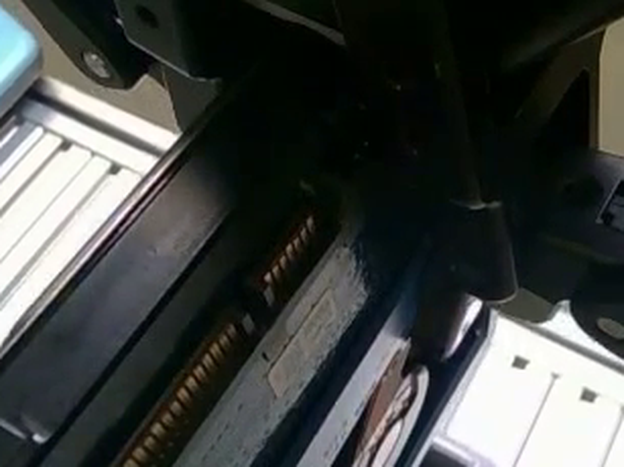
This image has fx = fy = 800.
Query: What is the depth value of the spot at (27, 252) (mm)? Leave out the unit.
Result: 496
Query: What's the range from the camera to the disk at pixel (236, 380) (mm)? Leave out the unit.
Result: 97
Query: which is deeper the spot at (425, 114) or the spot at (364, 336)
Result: spot at (364, 336)
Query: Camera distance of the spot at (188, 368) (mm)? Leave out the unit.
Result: 94
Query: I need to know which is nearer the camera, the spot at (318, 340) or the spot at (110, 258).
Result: spot at (110, 258)
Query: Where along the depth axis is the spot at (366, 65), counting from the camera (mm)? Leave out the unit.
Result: 83
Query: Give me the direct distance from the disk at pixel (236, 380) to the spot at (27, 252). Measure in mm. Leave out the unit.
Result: 429
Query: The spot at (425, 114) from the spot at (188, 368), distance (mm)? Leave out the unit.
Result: 40
